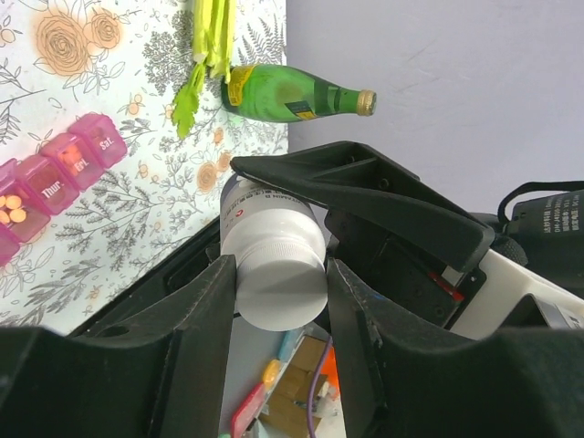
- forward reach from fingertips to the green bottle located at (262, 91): 30.3 cm.
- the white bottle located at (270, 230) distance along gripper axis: 1.5 cm.
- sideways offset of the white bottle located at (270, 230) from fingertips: Left 0.5 cm.
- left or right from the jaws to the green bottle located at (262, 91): Left.
